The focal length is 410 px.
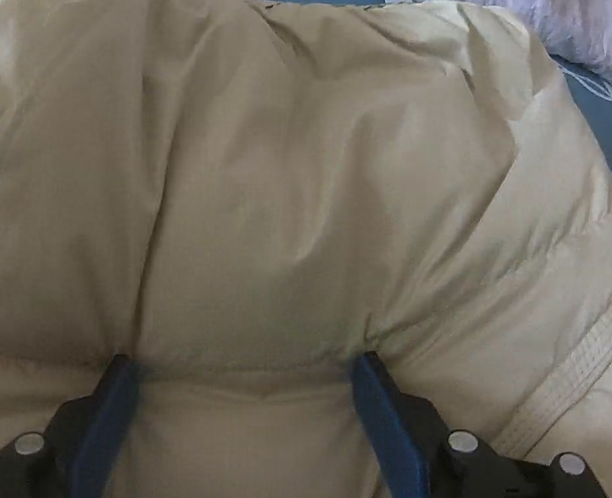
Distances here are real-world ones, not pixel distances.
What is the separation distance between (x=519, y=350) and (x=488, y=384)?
0.56 inches

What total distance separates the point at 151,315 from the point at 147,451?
37 millimetres

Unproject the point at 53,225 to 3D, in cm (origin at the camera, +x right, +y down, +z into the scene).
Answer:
(-6.2, -0.6, 8.6)

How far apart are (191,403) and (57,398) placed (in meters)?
0.038

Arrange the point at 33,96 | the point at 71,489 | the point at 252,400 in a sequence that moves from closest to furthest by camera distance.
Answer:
the point at 71,489 < the point at 33,96 < the point at 252,400

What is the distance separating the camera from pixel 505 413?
10.2cm

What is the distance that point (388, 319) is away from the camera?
4.39 inches

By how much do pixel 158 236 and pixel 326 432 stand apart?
70 mm

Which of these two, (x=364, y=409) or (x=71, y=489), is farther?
(x=364, y=409)

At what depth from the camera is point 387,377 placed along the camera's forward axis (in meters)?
0.101

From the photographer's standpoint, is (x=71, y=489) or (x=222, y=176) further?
(x=222, y=176)

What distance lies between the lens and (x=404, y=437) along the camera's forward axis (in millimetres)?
79

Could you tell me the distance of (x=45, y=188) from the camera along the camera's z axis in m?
0.085

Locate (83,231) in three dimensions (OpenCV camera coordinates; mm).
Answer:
(-56, -5, 91)

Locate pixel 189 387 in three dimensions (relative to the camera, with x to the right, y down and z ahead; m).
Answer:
(-0.032, 0.039, 0.105)

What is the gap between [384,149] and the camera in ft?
0.393

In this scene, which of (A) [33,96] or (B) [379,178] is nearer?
(A) [33,96]

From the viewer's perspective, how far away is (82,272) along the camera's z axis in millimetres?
92

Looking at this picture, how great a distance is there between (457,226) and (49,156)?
11.3 cm

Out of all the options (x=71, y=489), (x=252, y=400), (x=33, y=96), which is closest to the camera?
(x=71, y=489)

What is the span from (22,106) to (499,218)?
13.7 centimetres

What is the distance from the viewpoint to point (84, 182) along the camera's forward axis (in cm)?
9.1

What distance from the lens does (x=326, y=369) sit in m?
0.112
